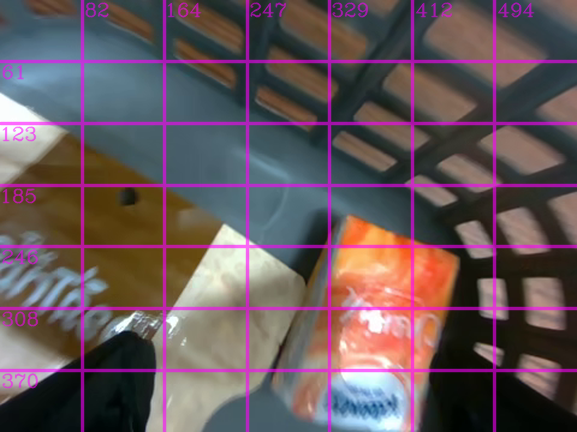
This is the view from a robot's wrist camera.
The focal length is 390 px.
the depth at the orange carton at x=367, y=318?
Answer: approximately 145 millimetres
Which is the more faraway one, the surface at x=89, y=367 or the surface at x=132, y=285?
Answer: the surface at x=132, y=285
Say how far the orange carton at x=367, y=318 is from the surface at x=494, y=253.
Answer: approximately 58 millimetres
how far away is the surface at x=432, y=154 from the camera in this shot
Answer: approximately 140 millimetres
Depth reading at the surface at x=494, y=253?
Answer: approximately 153 millimetres
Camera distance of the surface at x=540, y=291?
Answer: approximately 136 millimetres
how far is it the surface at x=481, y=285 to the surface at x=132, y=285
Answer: approximately 136 millimetres
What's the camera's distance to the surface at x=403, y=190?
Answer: approximately 169 millimetres
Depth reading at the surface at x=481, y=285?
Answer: approximately 159 millimetres
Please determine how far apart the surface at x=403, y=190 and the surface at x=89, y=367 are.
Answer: approximately 136 millimetres
